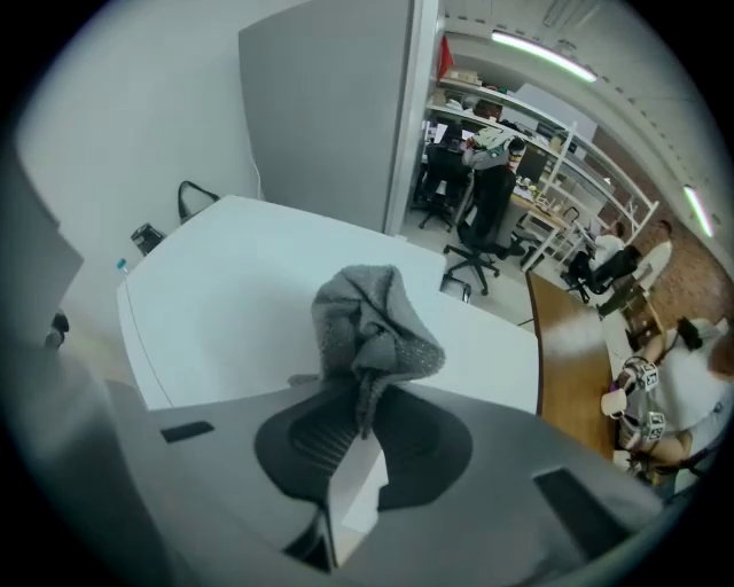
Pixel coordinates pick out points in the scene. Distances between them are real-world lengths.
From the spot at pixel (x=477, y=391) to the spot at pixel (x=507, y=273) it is two hundred four centimetres.
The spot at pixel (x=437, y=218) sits two hundred fifteen centimetres from the camera.
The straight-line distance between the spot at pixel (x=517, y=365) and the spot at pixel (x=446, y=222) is two hundred nine centimetres.
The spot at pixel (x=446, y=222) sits two hundred six centimetres from the camera.
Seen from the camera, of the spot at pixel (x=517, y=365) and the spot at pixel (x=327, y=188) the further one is the spot at pixel (x=327, y=188).
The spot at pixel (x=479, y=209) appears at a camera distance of one hundred nineteen centimetres.
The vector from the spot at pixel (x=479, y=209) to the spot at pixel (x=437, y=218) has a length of one hundred two centimetres.
